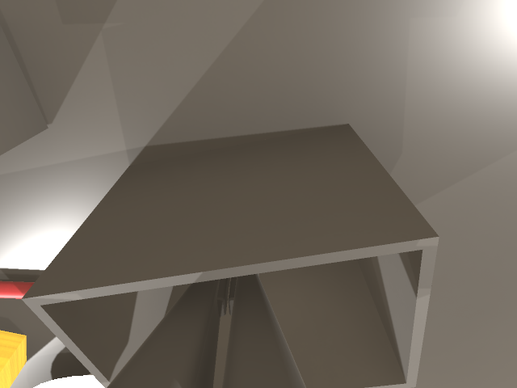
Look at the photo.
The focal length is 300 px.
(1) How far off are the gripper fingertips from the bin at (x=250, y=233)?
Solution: Roughly 30 mm.
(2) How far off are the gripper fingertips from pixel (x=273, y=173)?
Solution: Roughly 32 mm.
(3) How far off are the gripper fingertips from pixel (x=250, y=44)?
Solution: Roughly 76 mm.
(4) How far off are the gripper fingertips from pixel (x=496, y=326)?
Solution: Roughly 204 mm.
